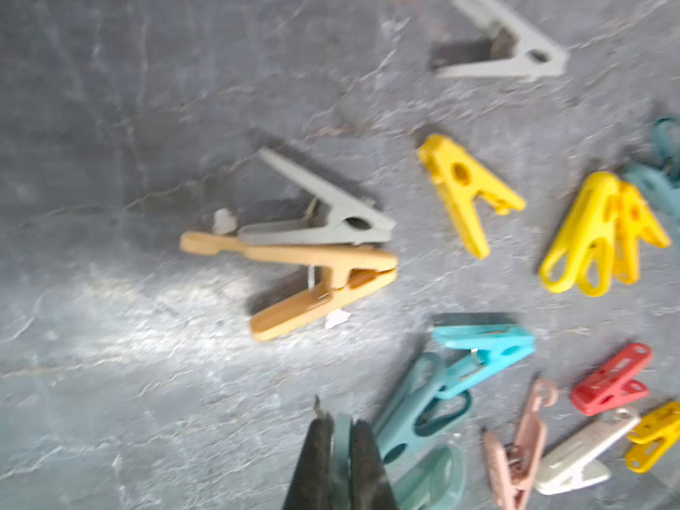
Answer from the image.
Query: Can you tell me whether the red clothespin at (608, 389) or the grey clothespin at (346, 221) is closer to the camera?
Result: the grey clothespin
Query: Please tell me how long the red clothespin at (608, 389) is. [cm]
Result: 5.4 cm
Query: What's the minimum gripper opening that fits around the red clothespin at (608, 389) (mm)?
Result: 28 mm
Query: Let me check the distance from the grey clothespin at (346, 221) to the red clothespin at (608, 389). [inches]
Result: 7.8 in
